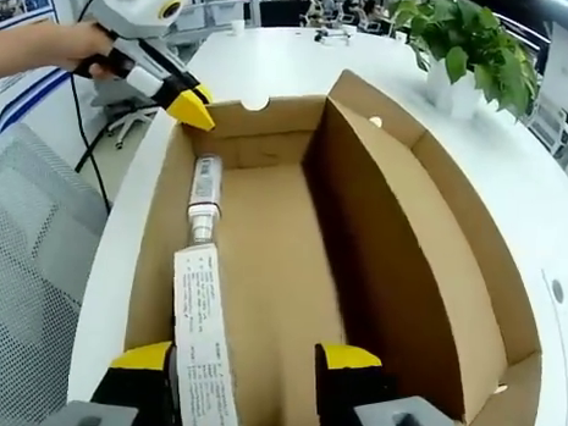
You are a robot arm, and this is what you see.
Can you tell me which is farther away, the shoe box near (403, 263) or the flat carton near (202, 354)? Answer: the shoe box
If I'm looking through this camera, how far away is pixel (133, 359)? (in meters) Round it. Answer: 0.08 meters
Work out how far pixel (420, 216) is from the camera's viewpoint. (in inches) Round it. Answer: 6 inches
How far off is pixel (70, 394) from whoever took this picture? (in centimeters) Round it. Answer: 12 centimeters
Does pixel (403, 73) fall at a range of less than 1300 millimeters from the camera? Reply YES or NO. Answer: YES
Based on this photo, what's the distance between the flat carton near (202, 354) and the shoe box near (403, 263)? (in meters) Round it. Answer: 0.12 meters
